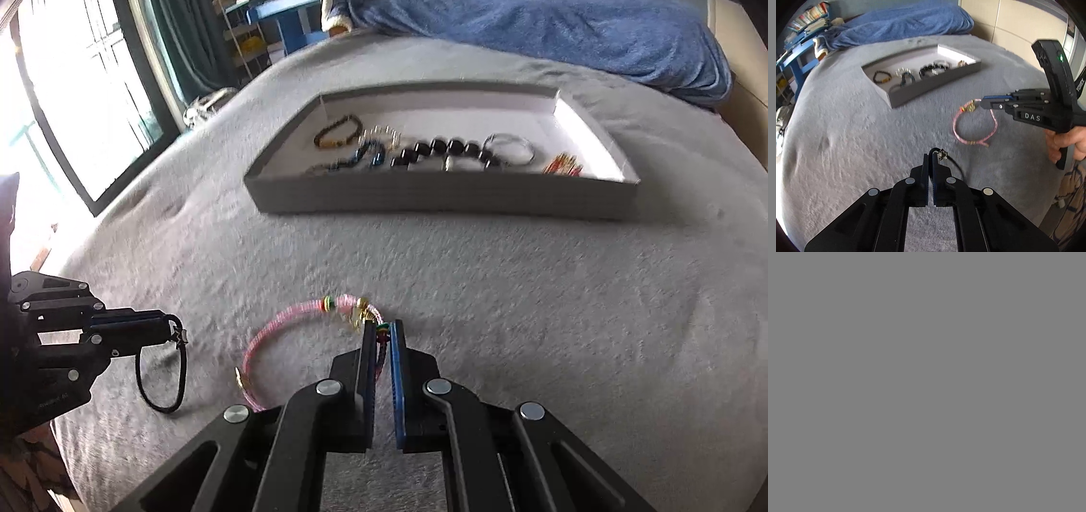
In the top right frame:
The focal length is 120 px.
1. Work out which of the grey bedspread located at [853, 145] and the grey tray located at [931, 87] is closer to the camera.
the grey bedspread
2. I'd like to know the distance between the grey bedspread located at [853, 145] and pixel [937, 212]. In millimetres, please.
147 mm
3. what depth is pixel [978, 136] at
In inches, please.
6.7 in
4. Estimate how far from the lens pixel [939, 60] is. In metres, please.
0.338 m
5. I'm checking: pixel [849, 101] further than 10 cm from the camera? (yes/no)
yes
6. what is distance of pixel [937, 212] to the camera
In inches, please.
4.1 in
